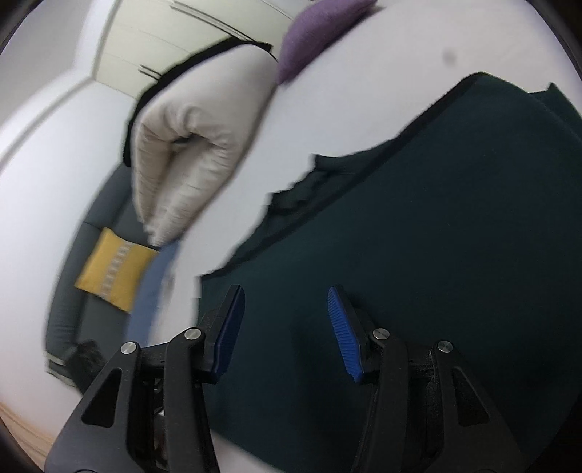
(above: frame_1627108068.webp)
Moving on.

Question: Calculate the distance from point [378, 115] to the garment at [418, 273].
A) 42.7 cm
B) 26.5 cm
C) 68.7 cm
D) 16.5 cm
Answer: D)

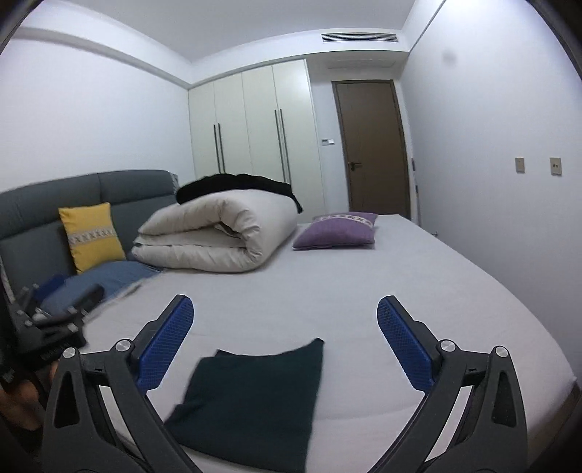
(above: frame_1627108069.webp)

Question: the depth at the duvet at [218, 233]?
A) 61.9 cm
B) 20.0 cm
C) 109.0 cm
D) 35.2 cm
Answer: C)

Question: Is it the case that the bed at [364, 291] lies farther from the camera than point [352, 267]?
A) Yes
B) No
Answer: B)

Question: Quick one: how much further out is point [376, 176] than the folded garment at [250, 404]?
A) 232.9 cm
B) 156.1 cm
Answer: A)

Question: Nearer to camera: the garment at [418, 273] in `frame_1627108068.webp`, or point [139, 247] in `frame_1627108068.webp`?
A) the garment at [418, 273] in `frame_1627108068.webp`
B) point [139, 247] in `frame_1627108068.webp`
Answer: A)

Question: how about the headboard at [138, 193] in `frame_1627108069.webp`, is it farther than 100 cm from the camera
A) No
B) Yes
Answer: B)

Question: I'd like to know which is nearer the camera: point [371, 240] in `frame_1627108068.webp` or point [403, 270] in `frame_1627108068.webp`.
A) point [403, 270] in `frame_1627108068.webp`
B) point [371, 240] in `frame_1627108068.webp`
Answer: A)

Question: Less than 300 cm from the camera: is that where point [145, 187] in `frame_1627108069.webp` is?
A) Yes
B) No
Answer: A)

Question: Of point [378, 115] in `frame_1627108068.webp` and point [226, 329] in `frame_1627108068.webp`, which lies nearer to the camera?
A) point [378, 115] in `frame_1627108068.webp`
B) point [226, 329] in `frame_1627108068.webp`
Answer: B)

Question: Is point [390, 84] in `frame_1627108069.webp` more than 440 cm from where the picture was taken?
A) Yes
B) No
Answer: B)

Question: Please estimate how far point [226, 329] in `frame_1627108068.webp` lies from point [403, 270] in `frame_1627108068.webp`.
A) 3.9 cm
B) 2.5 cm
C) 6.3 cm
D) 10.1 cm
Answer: D)

